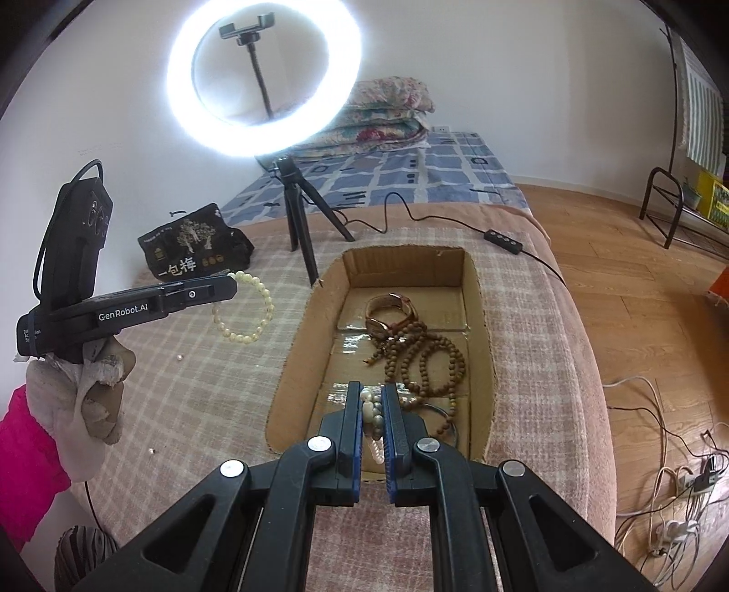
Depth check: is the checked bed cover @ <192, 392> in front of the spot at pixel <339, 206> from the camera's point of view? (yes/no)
yes

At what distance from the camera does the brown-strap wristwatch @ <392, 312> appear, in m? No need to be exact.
about 0.34m

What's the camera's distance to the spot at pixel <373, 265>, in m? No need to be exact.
about 0.36m

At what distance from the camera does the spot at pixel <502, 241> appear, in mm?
about 407mm

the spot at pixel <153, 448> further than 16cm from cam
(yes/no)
yes

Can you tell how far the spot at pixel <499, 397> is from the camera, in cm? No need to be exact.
about 25cm

